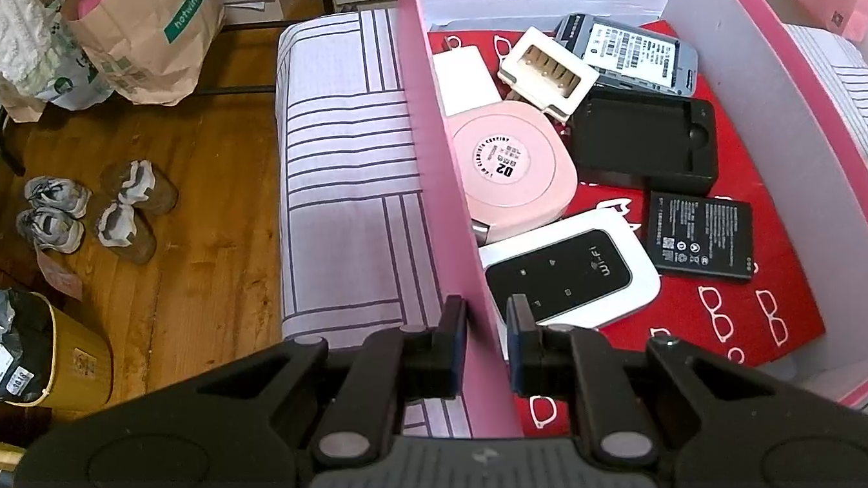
If a crop box centered on the beige plug were slid until it was centered on the black battery at <699, 234>, would it slide right or left?

Right

Does moving the grey battery at <638, 53> to the image centre require increasing its x-coordinate?

No

If x-coordinates increased from the right edge toward the left edge, would the beige plug have a higher x-coordinate than the black battery at <699, 234>?

Yes

Were the photo printed and hung upside down on a wall, which of the black battery at <699, 234> or the beige plug would be seen nearer the floor?

The beige plug

